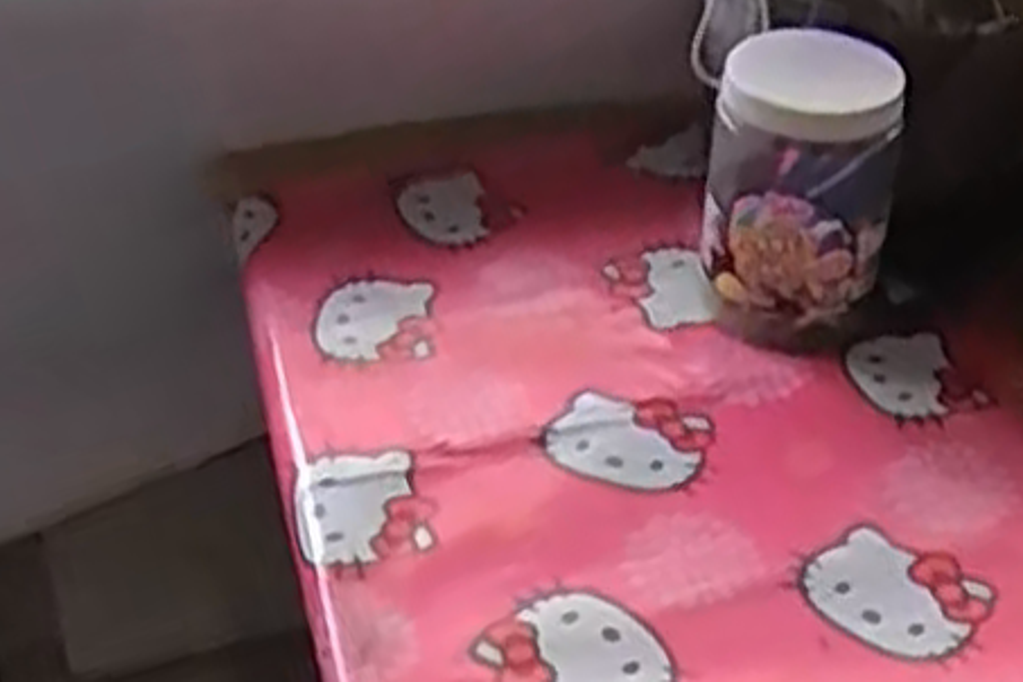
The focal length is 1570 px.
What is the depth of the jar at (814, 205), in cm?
89.8
